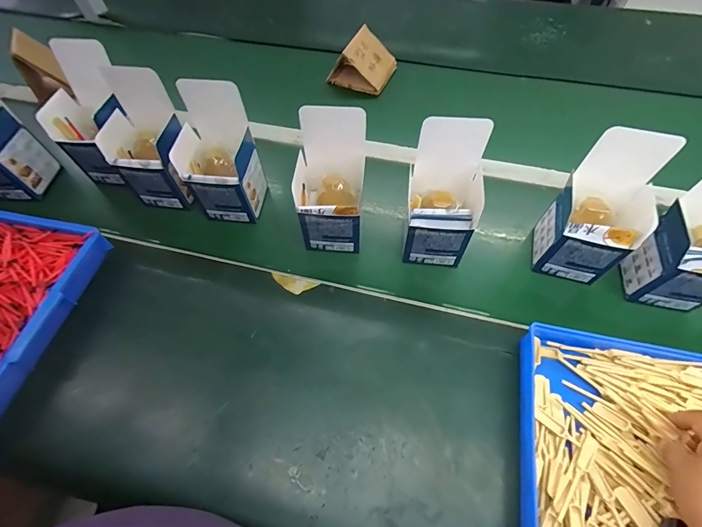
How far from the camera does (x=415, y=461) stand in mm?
382

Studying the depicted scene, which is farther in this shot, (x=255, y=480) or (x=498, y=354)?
(x=498, y=354)

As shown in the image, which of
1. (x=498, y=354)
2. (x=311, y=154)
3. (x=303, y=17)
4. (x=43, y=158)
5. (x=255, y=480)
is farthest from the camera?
(x=303, y=17)

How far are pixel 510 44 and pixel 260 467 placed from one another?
951mm

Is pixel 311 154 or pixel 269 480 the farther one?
pixel 311 154

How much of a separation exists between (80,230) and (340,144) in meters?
0.37

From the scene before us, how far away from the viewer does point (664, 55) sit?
710mm

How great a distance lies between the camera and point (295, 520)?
35.3 cm

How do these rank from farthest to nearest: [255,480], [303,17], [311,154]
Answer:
[303,17], [311,154], [255,480]

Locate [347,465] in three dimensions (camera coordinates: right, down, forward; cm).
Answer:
(-0.4, 22.0, 38.1)

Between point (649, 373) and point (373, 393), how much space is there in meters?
0.31

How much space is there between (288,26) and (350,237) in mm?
1116

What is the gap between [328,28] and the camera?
132.4cm

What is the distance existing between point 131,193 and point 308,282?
0.33 m

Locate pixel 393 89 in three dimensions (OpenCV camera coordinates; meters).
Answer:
(0.089, -0.361, 0.723)

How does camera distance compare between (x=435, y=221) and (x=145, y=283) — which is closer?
(x=435, y=221)

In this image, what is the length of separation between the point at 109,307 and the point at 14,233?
0.535ft

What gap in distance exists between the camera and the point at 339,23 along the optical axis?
132.4cm

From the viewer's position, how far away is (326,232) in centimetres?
47.9

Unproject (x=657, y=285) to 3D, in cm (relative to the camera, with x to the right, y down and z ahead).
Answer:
(37.9, 2.7, 43.2)

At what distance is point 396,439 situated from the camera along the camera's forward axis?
15.50 inches

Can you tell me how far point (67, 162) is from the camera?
540 mm

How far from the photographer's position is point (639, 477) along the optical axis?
13.70 inches
